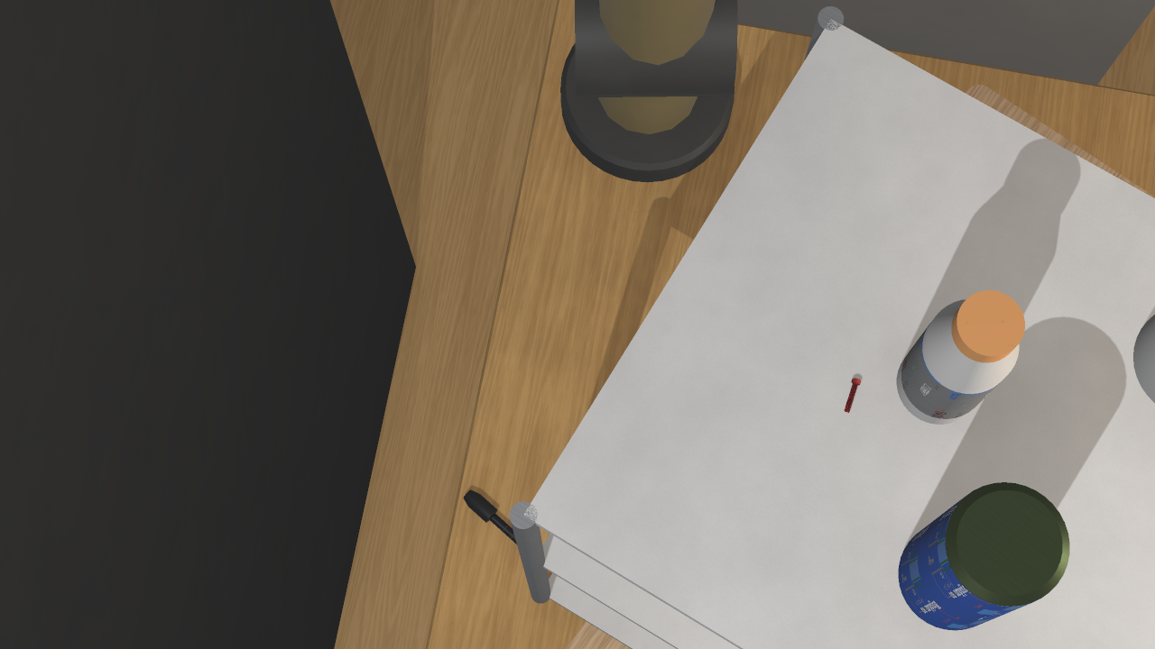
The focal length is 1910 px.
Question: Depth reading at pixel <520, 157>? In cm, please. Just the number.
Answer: 239.4

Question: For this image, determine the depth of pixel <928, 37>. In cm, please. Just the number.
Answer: 194.9

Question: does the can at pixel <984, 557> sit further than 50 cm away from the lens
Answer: Yes.

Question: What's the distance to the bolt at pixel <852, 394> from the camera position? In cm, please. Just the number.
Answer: 95.7

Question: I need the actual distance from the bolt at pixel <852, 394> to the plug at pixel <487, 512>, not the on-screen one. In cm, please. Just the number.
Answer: 43.2

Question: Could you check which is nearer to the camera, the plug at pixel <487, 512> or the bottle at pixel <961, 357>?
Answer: bottle

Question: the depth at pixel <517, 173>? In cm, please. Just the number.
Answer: 238.9

